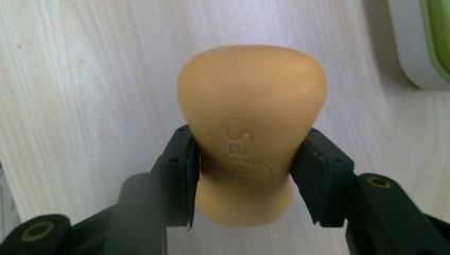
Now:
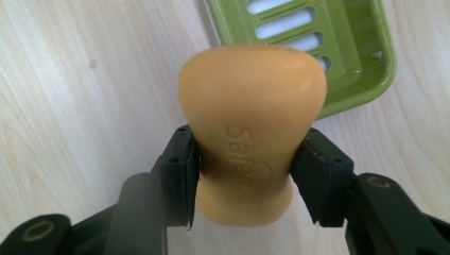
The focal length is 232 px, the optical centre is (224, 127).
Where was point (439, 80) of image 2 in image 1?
out of view
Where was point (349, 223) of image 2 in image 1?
on the gripper
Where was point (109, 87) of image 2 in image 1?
[219, 23]
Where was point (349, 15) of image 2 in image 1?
out of view
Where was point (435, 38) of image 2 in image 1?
out of view
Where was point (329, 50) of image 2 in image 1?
out of view
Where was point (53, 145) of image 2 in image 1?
[136, 93]
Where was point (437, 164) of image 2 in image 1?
out of view
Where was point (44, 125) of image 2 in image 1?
[127, 67]
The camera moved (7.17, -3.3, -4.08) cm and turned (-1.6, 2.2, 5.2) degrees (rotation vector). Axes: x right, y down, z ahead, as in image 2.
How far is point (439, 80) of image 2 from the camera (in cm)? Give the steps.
Same point in image 1: out of view, so can't triangulate
Estimated depth: about 16.8 cm
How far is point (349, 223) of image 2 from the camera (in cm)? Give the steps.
Same point in image 1: it moves with the camera, so can't triangulate
Estimated depth: about 6.9 cm
